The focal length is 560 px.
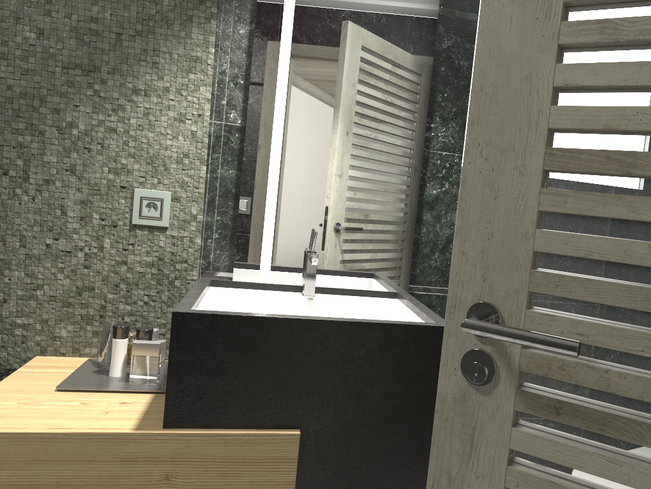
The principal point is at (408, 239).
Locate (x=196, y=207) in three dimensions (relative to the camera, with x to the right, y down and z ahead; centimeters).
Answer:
(-79, -12, 206)

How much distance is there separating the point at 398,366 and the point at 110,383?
0.94 m

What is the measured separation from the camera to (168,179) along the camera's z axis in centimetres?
203

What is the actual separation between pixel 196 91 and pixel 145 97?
6.9 inches

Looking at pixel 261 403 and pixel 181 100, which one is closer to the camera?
pixel 261 403

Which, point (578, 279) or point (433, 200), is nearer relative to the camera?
point (578, 279)

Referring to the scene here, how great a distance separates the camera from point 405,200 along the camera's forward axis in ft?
7.22

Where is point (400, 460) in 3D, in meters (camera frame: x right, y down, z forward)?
(-0.03, 0.66, 1.68)

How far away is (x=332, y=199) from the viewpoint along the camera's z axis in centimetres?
213

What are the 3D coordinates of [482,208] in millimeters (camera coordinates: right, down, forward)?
(125, -54, 939)

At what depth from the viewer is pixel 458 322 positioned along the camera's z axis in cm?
96

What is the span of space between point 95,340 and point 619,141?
76.2 inches

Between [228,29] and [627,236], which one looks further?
[228,29]

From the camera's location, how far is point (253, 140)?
2042mm

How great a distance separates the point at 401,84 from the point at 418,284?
2.63ft

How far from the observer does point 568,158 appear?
2.85 ft

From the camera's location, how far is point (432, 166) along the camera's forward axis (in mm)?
2261

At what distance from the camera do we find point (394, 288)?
2.22 m

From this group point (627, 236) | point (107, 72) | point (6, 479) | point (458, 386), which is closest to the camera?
point (627, 236)

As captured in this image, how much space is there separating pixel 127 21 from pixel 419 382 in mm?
1595

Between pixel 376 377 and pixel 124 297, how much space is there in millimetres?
1034

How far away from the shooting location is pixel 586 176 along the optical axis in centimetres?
88

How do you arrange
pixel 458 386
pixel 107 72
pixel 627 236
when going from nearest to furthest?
pixel 627 236
pixel 458 386
pixel 107 72
